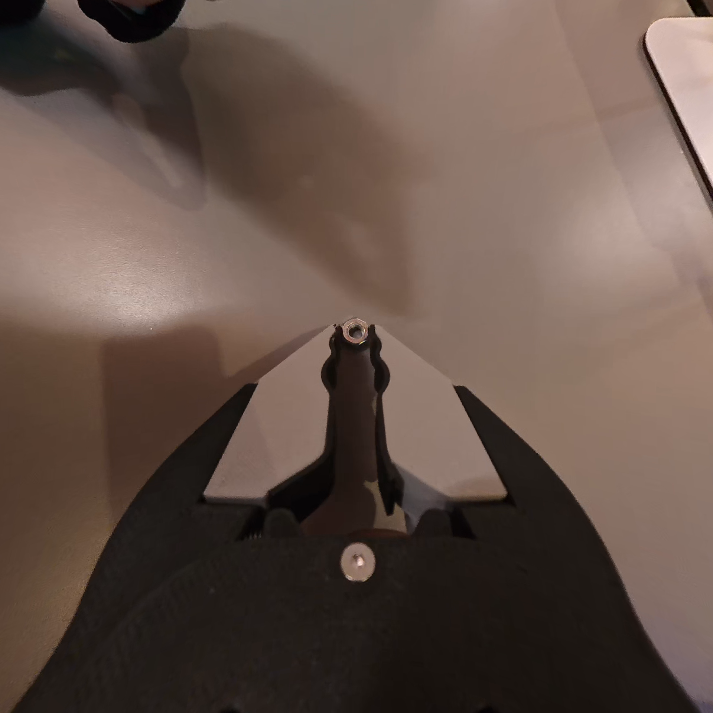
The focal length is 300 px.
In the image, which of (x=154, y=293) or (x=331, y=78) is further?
(x=331, y=78)

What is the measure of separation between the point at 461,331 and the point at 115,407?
0.570ft

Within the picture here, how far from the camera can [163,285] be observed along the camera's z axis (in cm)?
15.0

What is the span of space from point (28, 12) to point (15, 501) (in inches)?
9.54

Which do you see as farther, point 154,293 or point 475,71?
point 475,71

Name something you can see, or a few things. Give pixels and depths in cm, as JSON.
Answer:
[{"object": "small nut", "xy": [353, 331], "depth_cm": 15.5}]

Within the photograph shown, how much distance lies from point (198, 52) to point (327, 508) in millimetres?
268

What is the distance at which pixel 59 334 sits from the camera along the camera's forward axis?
5.48 inches

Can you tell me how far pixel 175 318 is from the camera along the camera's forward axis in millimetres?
147

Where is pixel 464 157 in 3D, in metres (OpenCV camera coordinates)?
(0.068, -0.125, 0.188)

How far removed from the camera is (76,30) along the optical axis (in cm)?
17.1

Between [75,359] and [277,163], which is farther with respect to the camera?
[277,163]

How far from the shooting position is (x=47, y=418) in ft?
0.433

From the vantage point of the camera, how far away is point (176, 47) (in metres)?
0.177

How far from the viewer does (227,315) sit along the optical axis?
0.151 meters

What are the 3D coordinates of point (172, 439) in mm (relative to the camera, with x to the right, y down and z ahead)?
(-84, 38, 137)

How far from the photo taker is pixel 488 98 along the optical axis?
0.200 metres

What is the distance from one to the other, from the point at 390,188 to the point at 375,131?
0.132ft
